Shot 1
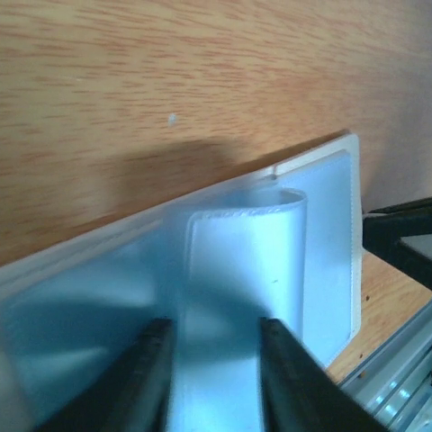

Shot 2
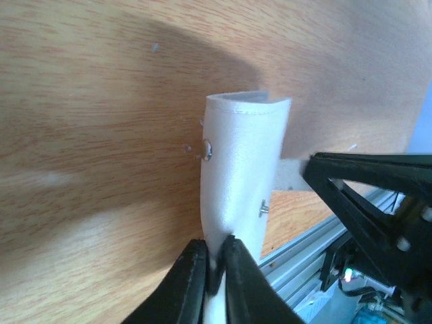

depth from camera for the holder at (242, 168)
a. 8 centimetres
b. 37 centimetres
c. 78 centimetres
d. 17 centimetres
a
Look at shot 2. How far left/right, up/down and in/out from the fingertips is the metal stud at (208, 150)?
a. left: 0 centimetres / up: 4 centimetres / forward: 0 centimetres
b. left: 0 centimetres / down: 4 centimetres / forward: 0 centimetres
a
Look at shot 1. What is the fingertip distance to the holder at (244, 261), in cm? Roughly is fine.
2 centimetres
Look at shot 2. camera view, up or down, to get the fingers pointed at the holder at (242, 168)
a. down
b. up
b
